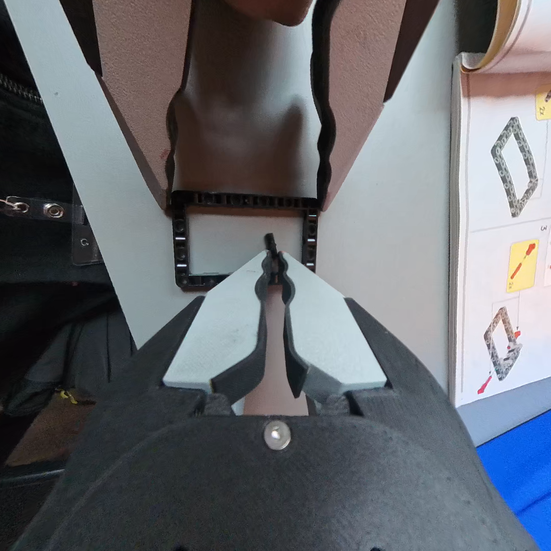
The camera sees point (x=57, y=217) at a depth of 15.2 centimetres.
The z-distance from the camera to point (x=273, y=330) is 16.5 centimetres.
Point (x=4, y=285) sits 15.0 centimetres from the camera.
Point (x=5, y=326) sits 16.5 centimetres from the camera.
